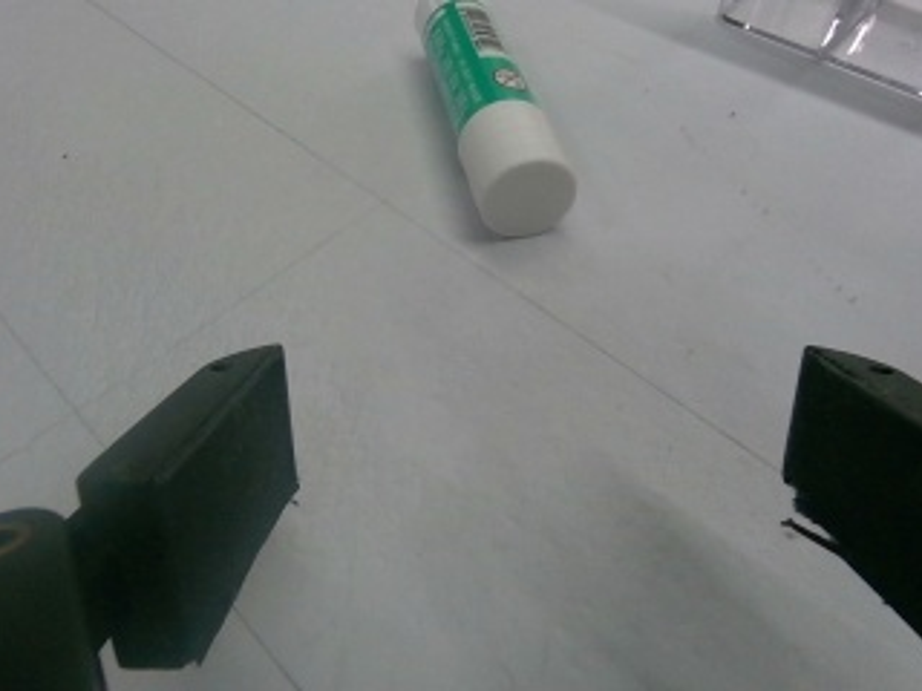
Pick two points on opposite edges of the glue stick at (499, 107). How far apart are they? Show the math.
True span ≈ 2.2 cm
Endpoints: (455, 128), (531, 94)
Span in pixels = √((531 - 455)² + (128 - 94)²) = 83 px
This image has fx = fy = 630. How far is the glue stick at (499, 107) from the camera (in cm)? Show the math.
Distance = focal length · true span / span in pixels = 630 · 2.2 / 83 = 16.7 cm
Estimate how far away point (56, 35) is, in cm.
23.1
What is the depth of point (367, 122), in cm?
20.0
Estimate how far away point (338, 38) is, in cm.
23.1
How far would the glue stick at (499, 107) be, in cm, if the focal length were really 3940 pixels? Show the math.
Distance = focal length · true span / span in pixels = 3940 · 2.2 / 83 = 104.4 cm
